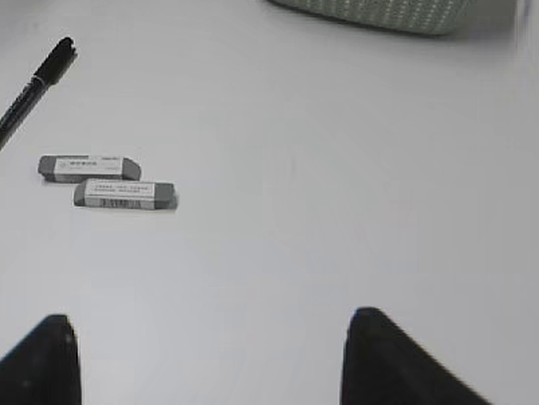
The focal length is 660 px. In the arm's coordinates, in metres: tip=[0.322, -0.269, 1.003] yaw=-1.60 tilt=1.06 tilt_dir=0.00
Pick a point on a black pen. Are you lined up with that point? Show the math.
Black pen: at (63, 54)
Going straight down, the gripper lands: below the picture
Error right in the picture ≈ -0.115 m
Error up in the picture ≈ 0.342 m
Picture right, in the arm's axes = (cos(yaw), sin(yaw)) = (cos(-1.60), sin(-1.60)) = (-0.029, -1.000)
Picture up, in the arm's axes = (-sin(yaw), cos(yaw)) = (1.000, -0.029)
Move = error right · picture right + error up · picture up = -0.115 · (-0.029, -1.000) + 0.342 · (1.000, -0.029) = (0.345, 0.105) m
New position = tip + move = (0.322, -0.269) + (0.345, 0.105) = (0.667, -0.164) m
Distance to move = √(0.345² + 0.105²) = 0.361 m
Lined up (within 0.02 m)? 0.361 ≥ 0.02, so no
